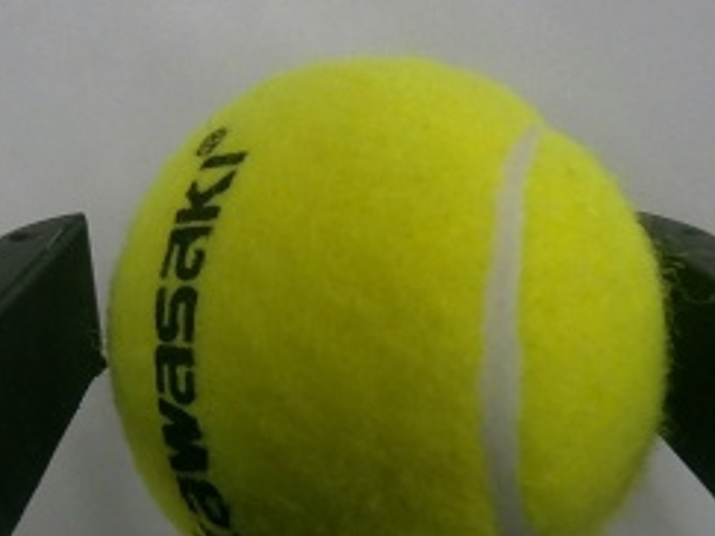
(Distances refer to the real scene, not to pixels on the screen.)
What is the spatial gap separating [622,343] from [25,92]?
112 mm

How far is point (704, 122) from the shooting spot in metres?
0.123

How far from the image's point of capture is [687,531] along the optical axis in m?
0.121

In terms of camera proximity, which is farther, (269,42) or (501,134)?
(269,42)

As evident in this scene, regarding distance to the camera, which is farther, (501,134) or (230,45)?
(230,45)

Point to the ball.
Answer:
[383,337]

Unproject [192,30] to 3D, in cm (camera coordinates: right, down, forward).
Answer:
(-3.2, -4.5, 11.9)

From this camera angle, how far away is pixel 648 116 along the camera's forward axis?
12.3 centimetres

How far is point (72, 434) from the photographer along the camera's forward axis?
0.116m

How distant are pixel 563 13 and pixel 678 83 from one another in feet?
0.081

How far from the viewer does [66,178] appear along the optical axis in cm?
11.7

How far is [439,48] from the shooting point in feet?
0.398

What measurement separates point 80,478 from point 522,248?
0.320 feet

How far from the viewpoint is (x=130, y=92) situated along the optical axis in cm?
11.8

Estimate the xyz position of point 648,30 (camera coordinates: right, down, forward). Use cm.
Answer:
(5.4, -4.4, 12.3)

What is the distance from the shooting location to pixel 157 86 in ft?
0.389

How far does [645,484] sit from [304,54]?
0.101 meters

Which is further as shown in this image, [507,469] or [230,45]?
[230,45]
